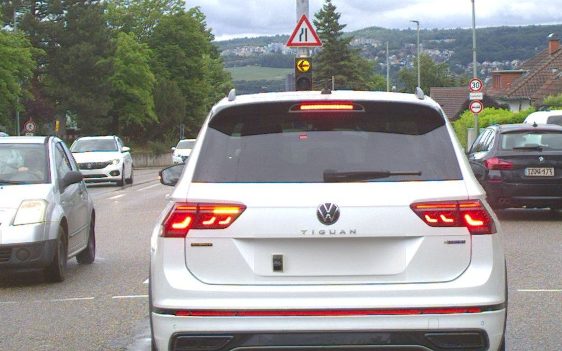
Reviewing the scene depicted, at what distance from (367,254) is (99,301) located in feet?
25.0

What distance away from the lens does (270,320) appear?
855cm

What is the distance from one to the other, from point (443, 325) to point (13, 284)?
394 inches

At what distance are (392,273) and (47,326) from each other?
18.9 ft

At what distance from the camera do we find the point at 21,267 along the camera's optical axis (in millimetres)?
17853

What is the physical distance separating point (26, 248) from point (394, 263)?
9.79 m

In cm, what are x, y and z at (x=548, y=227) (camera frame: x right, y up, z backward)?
(376, -72, -2541)

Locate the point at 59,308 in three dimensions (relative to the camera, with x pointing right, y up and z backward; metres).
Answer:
(-1.86, -1.11, -15.36)

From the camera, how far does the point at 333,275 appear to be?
8613 mm

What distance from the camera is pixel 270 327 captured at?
338 inches

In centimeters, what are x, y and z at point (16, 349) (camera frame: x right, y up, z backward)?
(-180, -118, -1252)

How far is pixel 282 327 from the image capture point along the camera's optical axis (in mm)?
8560

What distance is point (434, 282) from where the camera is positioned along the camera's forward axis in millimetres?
8646

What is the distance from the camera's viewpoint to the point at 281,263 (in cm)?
865

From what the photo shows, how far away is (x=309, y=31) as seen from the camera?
40.6m

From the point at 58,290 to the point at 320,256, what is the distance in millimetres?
8912

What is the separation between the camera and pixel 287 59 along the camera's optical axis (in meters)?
40.6

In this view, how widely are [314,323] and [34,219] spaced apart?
382 inches
